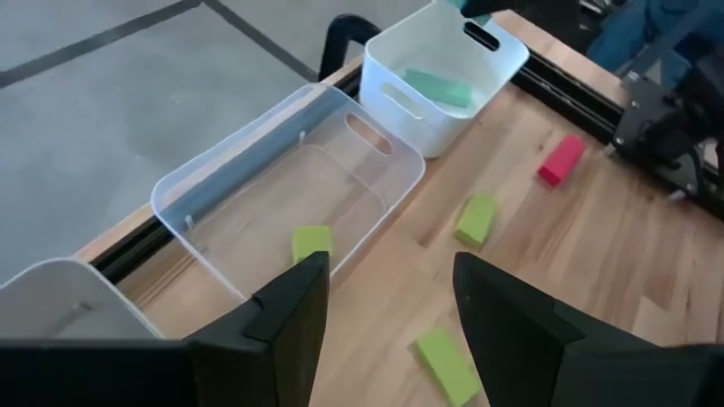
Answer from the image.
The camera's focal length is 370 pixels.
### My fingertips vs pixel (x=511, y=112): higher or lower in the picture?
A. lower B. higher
A. lower

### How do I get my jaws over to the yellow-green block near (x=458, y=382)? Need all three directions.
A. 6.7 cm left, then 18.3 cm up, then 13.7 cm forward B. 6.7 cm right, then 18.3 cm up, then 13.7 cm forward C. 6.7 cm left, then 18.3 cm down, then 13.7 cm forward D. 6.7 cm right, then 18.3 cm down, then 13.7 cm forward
D. 6.7 cm right, then 18.3 cm down, then 13.7 cm forward

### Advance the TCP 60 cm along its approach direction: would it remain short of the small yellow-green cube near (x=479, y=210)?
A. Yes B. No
B. No

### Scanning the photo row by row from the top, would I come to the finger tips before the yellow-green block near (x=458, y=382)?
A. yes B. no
A. yes

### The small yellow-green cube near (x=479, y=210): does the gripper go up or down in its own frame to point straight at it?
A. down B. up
A. down

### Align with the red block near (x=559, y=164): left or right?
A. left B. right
B. right

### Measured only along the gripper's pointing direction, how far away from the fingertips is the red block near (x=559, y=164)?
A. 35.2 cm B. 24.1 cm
A. 35.2 cm

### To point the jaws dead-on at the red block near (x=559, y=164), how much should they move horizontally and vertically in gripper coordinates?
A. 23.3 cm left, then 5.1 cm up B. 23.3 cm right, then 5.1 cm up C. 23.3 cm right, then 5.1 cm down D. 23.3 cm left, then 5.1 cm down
C. 23.3 cm right, then 5.1 cm down

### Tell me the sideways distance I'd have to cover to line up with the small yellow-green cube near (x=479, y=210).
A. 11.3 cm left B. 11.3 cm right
B. 11.3 cm right

